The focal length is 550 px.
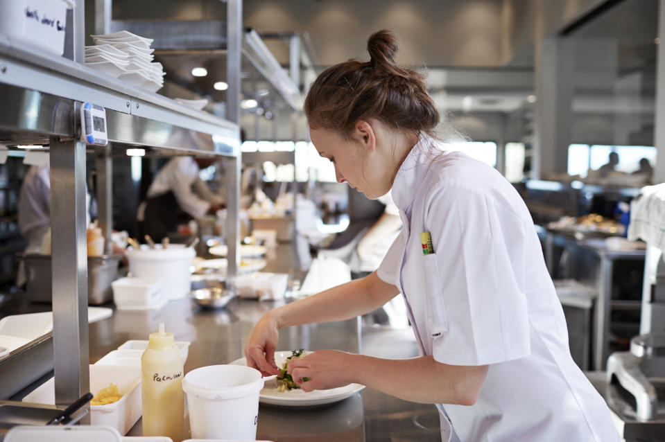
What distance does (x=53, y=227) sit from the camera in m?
0.88

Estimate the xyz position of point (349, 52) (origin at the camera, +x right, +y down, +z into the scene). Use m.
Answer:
(0.25, -2.55, 8.39)

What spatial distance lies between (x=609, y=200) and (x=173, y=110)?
549cm

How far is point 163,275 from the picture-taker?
2.07 metres

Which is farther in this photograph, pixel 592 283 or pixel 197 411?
pixel 592 283

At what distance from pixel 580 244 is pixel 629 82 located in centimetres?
215

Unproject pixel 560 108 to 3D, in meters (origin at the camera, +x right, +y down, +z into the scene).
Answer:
(3.11, -1.54, 7.54)

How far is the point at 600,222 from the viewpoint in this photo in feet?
17.7

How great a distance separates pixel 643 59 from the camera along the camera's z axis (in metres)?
5.18

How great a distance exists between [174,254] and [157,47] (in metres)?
0.75

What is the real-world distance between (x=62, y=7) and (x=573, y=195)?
7.00m

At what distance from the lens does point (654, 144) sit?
4.58m

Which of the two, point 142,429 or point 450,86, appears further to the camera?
point 450,86

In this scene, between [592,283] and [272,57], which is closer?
[272,57]

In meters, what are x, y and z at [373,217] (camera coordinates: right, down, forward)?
(0.25, -0.02, 3.39)

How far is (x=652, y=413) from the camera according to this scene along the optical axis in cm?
243

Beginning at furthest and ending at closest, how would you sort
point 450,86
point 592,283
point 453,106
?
point 453,106, point 450,86, point 592,283

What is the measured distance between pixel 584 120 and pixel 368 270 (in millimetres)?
4857

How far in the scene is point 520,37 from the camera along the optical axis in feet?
26.2

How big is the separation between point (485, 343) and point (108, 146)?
1.22 m

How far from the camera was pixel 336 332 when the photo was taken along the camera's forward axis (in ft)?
5.89

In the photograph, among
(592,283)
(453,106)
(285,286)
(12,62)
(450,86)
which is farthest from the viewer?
(453,106)

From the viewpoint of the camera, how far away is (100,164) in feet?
8.05
